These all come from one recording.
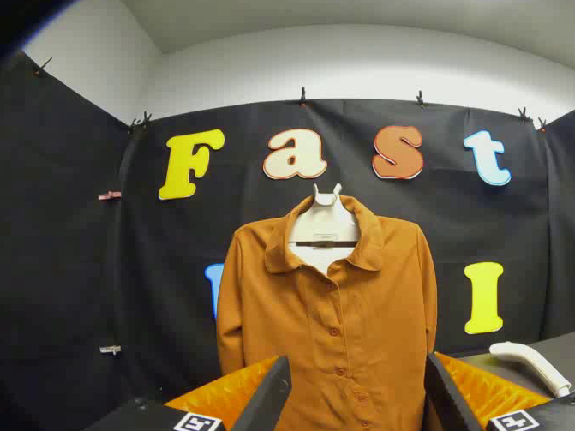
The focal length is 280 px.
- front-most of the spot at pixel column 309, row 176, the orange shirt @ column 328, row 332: The orange shirt @ column 328, row 332.
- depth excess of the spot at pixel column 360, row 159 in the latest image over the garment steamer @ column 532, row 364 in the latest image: 0.71 m.
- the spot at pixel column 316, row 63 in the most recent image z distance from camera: 1.21 m.
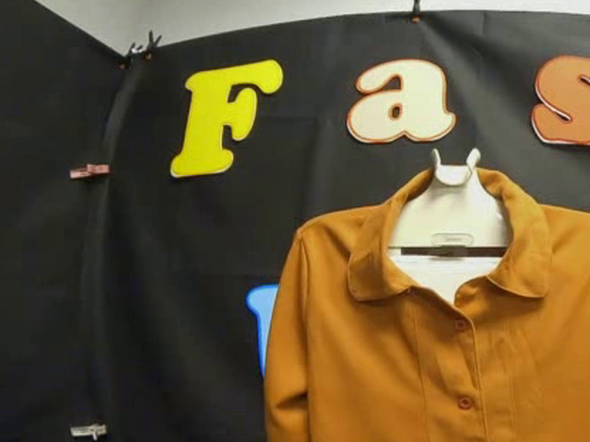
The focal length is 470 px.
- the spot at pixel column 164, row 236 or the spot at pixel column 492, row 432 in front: The spot at pixel column 492, row 432.
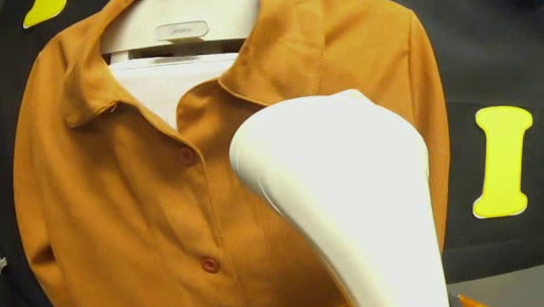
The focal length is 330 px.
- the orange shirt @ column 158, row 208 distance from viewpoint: 0.27 m.
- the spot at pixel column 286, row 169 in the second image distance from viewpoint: 1.08 m.
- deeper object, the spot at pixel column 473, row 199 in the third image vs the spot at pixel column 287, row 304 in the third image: The spot at pixel column 473, row 199 in the third image.
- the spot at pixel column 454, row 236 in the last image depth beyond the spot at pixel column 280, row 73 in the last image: 0.46 m.
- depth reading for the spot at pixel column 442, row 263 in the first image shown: 0.86 m.
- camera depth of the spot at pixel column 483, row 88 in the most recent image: 0.64 m.
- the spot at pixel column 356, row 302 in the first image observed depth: 0.48 m.
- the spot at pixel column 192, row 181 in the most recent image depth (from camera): 0.26 m.
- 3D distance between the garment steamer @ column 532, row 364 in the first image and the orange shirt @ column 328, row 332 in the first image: 0.42 m.
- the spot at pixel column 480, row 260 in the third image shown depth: 0.72 m.
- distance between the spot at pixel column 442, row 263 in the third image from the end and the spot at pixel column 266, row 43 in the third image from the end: 1.58 m.
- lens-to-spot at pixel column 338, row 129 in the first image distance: 1.06 m.
